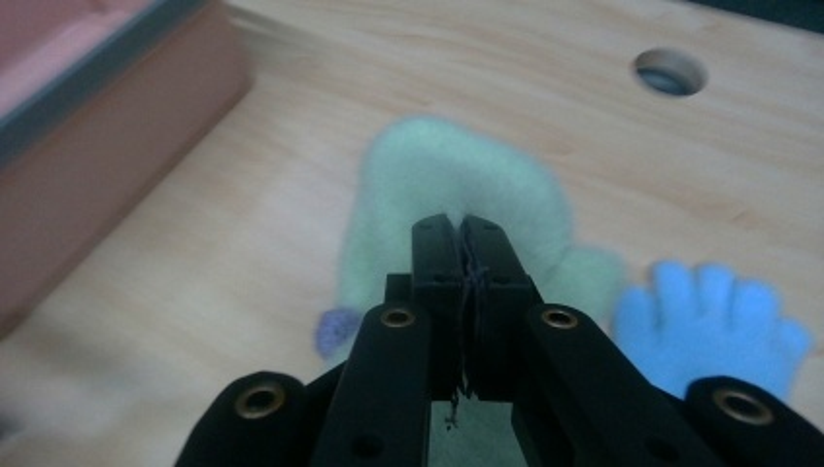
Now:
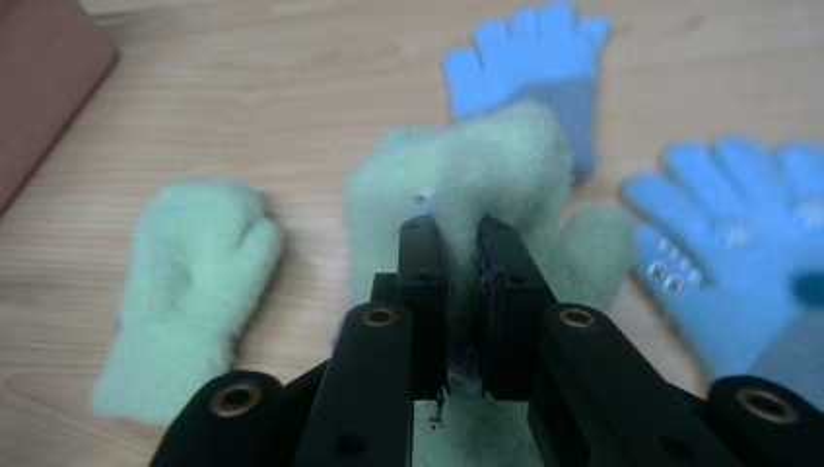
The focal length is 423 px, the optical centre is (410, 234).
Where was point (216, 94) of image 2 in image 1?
[351, 201]
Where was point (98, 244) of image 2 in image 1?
[186, 351]
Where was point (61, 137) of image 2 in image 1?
[168, 169]
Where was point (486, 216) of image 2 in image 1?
moved
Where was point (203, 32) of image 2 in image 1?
[350, 98]
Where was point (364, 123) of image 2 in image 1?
hidden
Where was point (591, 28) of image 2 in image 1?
[789, 345]
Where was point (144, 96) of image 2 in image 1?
[270, 159]
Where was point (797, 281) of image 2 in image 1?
out of view
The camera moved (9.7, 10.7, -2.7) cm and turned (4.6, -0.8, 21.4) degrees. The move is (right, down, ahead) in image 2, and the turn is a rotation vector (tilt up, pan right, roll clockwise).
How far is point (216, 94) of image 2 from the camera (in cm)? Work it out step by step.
Same point in image 1: (351, 201)
Lens distortion: small
Corrected for the turn = (351, 201) rotated by (-4.6, 0.8, -21.4) degrees = (355, 257)
Parallax in y = 257 - 94 = 163 px
Pixels from centre = 257 - 234 = 23 px
Depth = (focal length * move down - pixels from centre * move ahead) / parallax = (423 * 10.7 - 23 * (-2.7)) / 163 = (4526.1 - (-62.1)) / 163 = 4588.2 / 163 = 28.1 cm
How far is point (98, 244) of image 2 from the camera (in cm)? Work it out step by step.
Same point in image 1: (186, 351)
Lens distortion: small
Corrected for the turn = (186, 351) rotated by (-4.6, 0.8, -21.4) degrees = (252, 462)
Parallax in y = 462 - 244 = 218 px
Pixels from centre = 462 - 234 = 228 px
Depth = (focal length * move down - pixels from centre * move ahead) / parallax = (423 * 10.7 - 228 * (-2.7)) / 218 = (4526.1 - (-615.6)) / 218 = 5141.7 / 218 = 23.6 cm
